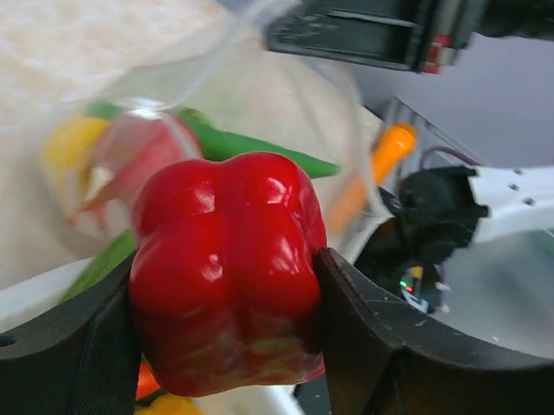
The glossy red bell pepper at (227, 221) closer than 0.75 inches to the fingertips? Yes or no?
no

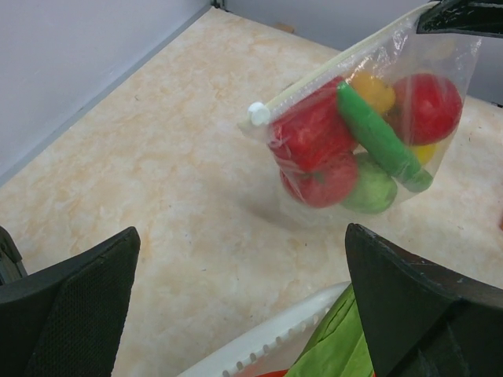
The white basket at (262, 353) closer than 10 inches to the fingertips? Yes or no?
yes

